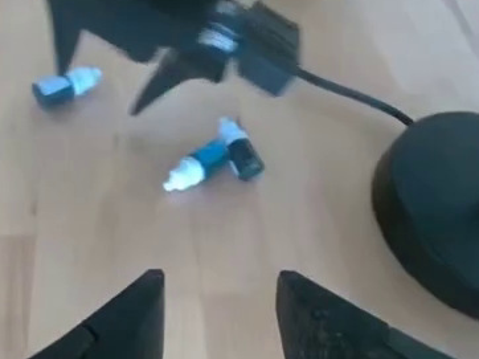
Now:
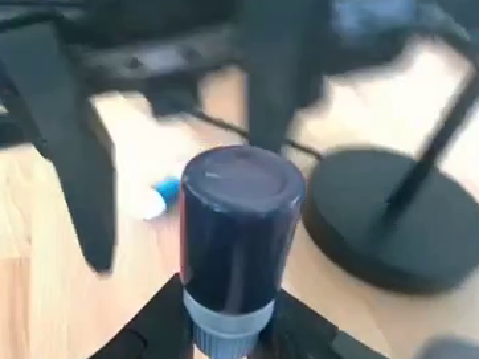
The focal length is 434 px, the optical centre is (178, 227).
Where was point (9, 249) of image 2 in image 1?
[10, 224]
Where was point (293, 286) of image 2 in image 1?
[347, 299]
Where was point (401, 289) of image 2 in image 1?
out of view
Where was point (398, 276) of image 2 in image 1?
out of view
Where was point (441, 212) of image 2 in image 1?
out of view
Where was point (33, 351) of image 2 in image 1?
out of view
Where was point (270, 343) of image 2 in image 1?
on the gripper
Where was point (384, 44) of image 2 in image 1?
out of view
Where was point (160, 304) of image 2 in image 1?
on the gripper
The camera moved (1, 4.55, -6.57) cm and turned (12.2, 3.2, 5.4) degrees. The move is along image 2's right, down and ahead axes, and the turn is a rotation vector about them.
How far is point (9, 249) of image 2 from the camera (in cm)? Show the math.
Match in image 1: (10, 224)
Lens distortion: small
Corrected for the turn = (10, 224) rotated by (-12.2, -3.2, -5.4) degrees = (-18, 337)
Shift in y = 337 - 249 = 88 px
Pixels from centre = 337 - 227 = 110 px
Depth = (focal length · move down - pixels from centre · move ahead) / shift = (434 · 4.55 - 110 · (-6.57)) / 88 = (1974.7 - (-722.7)) / 88 = 2697.4 / 88 = 30.7 cm
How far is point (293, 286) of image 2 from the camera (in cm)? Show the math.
Match in image 1: (347, 299)
Lens distortion: small
Corrected for the turn = (347, 299) rotated by (-12.2, -3.2, -5.4) degrees = (339, 380)
Shift in y = 380 - 286 = 94 px
Pixels from centre = 380 - 227 = 153 px
Depth = (focal length · move down - pixels from centre · move ahead) / shift = (434 · 4.55 - 153 · (-6.57)) / 94 = (1974.7 - (-1005.21)) / 94 = 2979.91 / 94 = 31.7 cm
